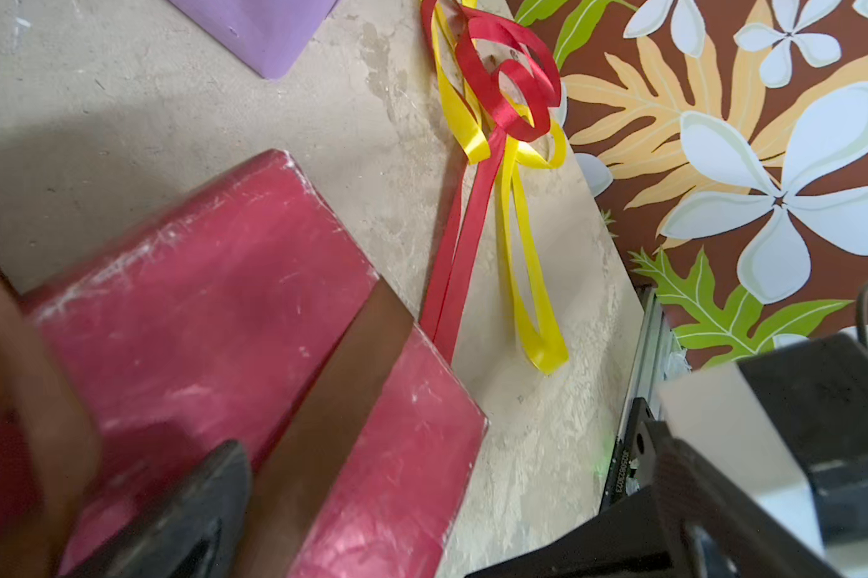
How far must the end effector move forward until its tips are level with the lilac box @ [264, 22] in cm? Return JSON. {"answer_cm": 15.1}
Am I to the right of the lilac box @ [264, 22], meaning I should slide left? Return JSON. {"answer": true}
